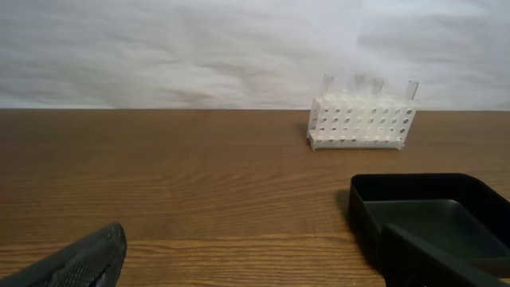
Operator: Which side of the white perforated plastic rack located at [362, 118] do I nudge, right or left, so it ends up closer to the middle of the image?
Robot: Right.
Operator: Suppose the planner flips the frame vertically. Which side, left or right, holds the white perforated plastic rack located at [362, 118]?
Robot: Right.
